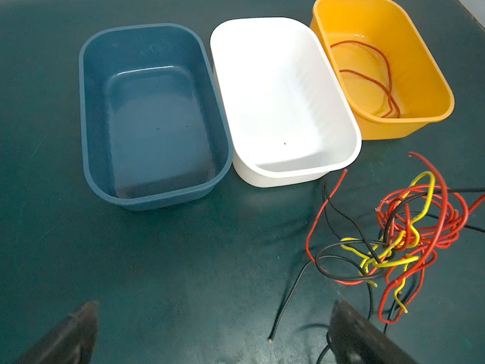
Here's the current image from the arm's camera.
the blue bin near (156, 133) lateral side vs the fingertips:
left
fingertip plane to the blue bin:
27.5cm
